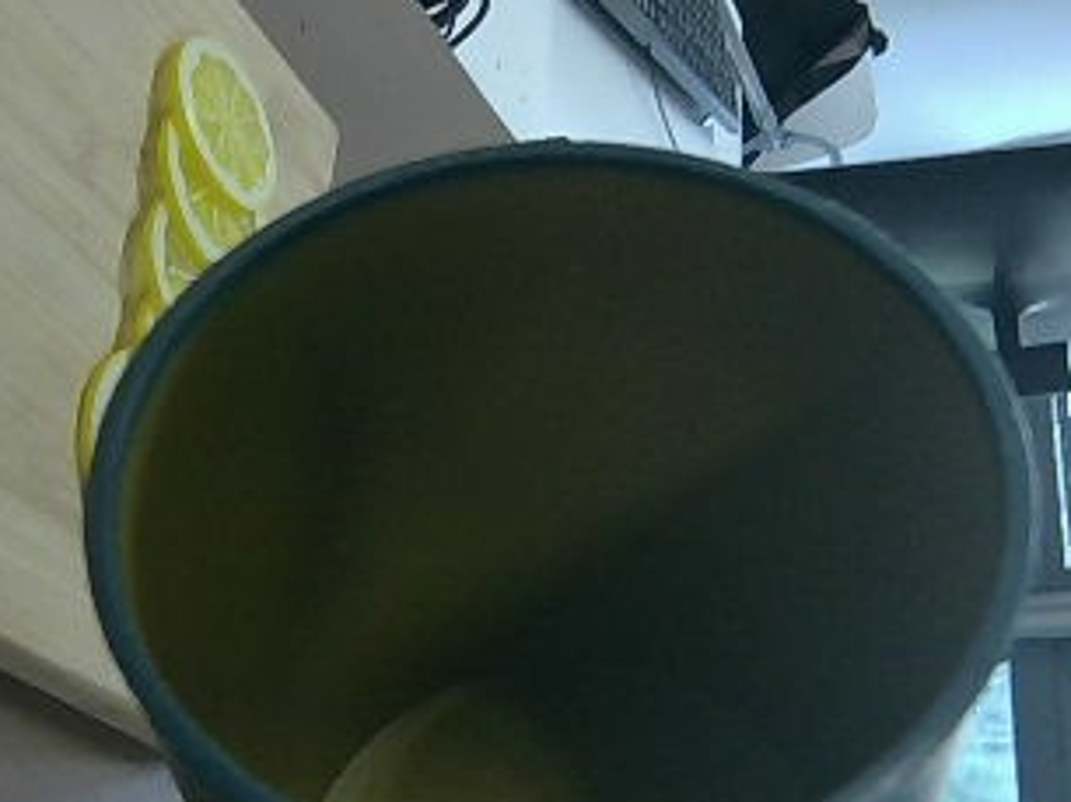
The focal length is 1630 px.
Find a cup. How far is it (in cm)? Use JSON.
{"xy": [561, 499], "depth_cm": 18.1}
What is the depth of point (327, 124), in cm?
61.1
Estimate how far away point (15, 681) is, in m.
0.436
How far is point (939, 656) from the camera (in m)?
0.153
